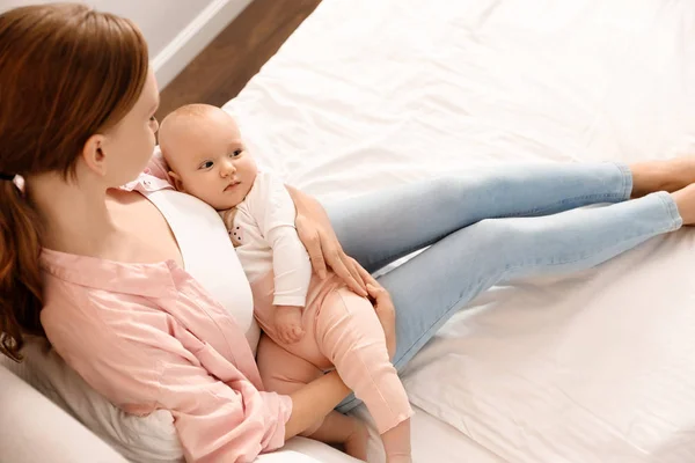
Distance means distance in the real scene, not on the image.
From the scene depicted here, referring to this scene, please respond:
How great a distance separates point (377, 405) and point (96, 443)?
41 cm

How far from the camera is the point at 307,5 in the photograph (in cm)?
258

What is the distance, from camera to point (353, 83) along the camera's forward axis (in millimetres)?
1617

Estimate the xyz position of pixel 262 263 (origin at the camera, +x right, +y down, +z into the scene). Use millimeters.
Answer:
(-137, 51, 1144)

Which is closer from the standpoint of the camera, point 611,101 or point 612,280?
point 612,280

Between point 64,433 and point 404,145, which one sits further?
point 404,145

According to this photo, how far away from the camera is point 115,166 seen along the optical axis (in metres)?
0.87

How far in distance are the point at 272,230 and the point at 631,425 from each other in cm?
64

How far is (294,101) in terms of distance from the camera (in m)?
1.60

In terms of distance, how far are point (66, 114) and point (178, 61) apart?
1.73 metres

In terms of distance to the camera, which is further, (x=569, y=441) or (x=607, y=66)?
(x=607, y=66)

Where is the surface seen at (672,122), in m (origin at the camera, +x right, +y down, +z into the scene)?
(0.68, -0.23, 1.48)

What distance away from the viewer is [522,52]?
162 centimetres

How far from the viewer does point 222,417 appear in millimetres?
915

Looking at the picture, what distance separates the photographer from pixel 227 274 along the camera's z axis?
104cm

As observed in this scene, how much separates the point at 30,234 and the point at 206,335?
0.26 m

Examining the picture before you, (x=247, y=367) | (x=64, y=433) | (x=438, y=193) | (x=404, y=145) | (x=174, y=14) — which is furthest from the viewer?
(x=174, y=14)

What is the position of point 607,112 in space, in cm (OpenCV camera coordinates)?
(55, -25, 150)

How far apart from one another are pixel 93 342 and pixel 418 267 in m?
0.54

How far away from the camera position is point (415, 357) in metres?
1.23

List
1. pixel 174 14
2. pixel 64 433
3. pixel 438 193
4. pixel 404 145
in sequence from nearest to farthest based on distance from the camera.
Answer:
pixel 64 433 < pixel 438 193 < pixel 404 145 < pixel 174 14

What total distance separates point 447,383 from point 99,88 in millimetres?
723

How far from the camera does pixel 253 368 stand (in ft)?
3.45
